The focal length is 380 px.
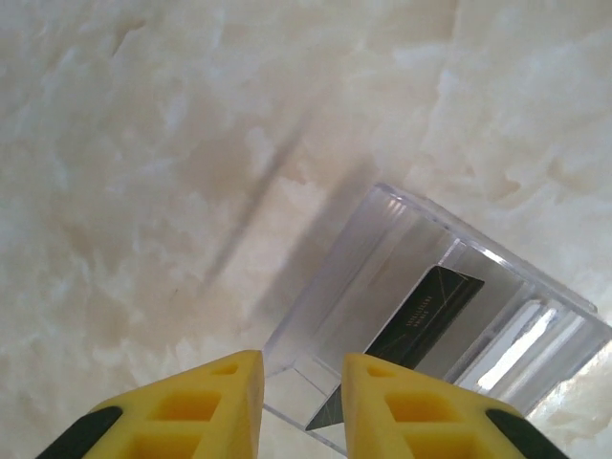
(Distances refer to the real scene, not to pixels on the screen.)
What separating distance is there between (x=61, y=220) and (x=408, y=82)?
0.747 ft

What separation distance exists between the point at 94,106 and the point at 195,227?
0.097m

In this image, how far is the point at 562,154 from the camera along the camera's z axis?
6.54 inches

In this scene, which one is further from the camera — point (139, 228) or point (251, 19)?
point (139, 228)

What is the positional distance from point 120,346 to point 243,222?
0.125m

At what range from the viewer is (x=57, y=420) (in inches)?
10.83

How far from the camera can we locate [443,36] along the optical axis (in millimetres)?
171

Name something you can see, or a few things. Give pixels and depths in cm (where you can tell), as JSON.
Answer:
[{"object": "clear tray", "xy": [335, 277]}, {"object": "dark credit card", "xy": [426, 311], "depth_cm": 14.2}]

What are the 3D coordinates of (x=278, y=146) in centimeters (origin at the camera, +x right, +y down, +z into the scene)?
(-1.1, -4.5, 19.9)

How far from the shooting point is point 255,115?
0.656ft

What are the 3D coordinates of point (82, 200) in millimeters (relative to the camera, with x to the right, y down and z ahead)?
(-138, -21, 238)

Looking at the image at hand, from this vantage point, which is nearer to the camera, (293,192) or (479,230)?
(479,230)

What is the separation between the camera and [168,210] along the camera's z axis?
223 mm

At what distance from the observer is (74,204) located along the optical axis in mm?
240

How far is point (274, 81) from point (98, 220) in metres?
0.141

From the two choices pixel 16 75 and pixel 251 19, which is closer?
pixel 251 19

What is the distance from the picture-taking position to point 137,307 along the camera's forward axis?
0.240 m

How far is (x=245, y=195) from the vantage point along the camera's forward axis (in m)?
0.209
